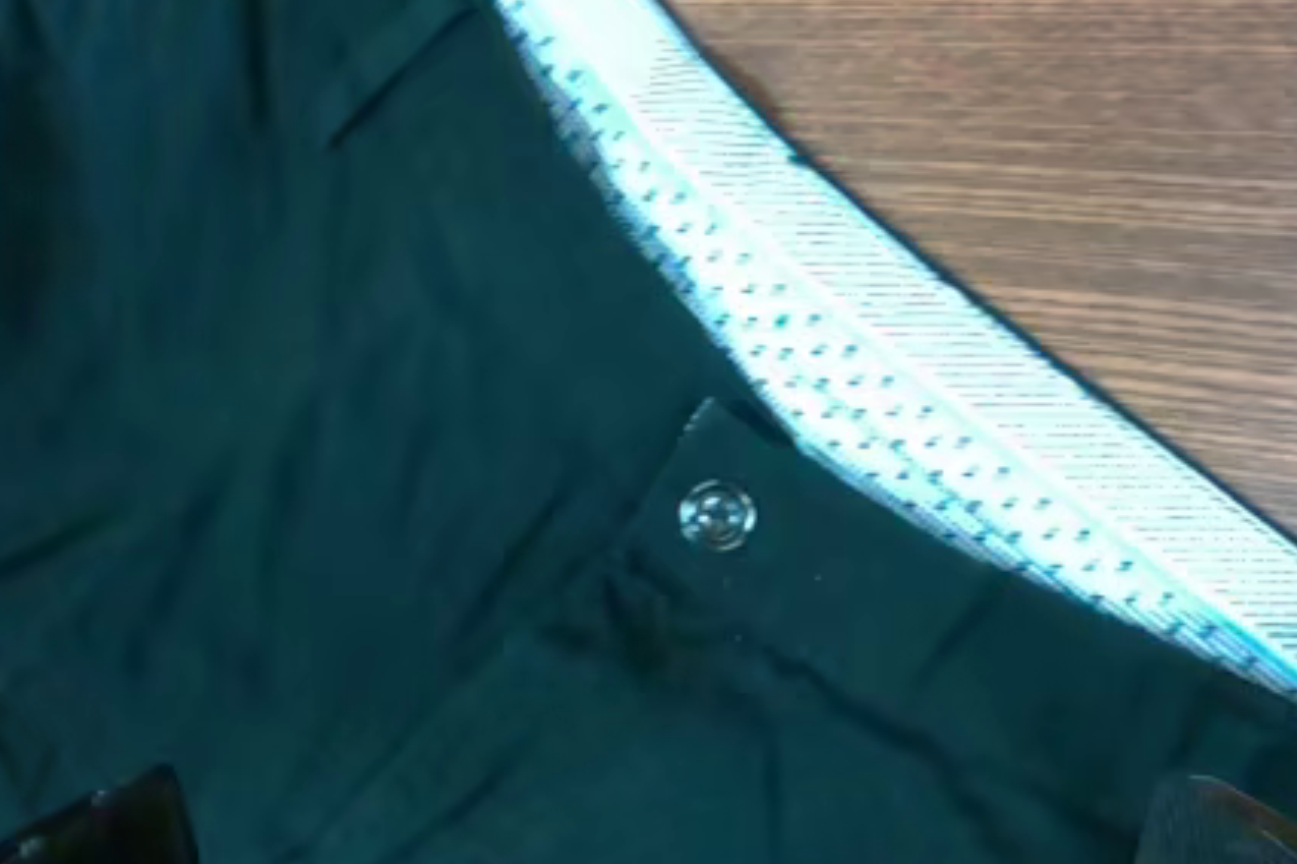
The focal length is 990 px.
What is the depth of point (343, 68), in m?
0.234
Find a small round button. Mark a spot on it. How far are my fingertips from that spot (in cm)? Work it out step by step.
Where the fingertips would meet: at (687, 821), depth ≈ 9.5 cm
Small round button: at (715, 511), depth ≈ 21.9 cm
Ahead = object depth - fingertip depth = 21.9 - 9.5 = 12.4 cm
Right of the fingertips ≈ 0.6 cm
Down from the fingertips ≈ -2.3 cm
Total distance = √(ahead² + right² + down²) = √(12.4² + 0.6² + (-2.3)²) = 12.6 cm
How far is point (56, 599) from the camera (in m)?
0.263
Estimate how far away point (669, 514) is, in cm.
22.2
